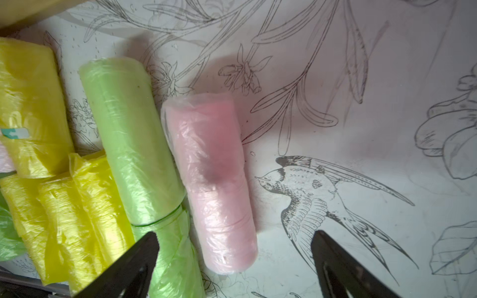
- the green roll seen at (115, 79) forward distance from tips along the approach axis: 3.3 in
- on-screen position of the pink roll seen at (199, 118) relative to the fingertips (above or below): above
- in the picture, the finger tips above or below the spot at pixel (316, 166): below
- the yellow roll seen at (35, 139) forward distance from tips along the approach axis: 3.9 in
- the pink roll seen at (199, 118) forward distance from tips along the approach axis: 2.0 in
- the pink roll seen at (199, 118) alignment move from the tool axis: left by 1.0 in, up by 2.0 in
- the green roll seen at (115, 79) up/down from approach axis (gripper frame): up by 2.8 in
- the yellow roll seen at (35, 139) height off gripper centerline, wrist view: up by 0.6 in
